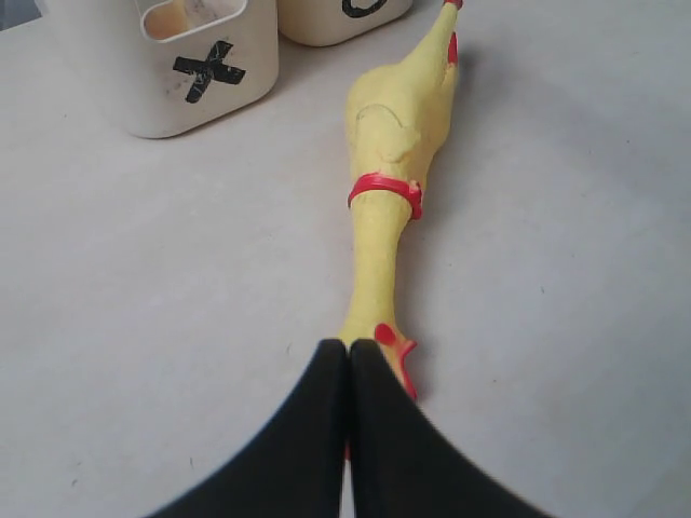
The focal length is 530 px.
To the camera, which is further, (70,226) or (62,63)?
(62,63)

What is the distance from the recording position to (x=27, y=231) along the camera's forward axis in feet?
1.295

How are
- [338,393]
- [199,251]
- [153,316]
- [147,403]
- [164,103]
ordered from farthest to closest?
[164,103], [199,251], [153,316], [147,403], [338,393]

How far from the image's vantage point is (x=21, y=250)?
1.260 ft

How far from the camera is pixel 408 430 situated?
0.262ft

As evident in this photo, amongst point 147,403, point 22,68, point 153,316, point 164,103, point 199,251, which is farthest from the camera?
point 22,68

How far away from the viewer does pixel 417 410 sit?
0.087m

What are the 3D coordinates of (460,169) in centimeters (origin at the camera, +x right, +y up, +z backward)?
(9.5, 5.3, -43.4)

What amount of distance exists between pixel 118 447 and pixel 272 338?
105 mm

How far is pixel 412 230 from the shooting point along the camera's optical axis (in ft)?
1.301

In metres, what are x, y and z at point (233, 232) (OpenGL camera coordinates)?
(-0.082, 0.001, -0.395)

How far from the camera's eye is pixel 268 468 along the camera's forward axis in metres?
0.068

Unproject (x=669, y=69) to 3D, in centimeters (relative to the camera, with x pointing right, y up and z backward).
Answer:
(31.2, 15.8, -51.4)

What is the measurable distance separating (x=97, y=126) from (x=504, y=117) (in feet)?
1.166

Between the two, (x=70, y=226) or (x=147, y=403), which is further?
(x=70, y=226)

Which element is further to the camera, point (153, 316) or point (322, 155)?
point (322, 155)

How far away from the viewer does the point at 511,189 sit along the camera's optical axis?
16.58 inches

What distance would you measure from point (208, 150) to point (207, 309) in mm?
152

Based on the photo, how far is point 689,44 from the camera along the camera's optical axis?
1.768 ft

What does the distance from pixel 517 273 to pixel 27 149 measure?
403 millimetres

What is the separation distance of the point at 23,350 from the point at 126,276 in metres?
0.075

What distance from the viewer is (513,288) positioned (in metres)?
0.366

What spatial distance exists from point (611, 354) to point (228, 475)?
12.98 inches
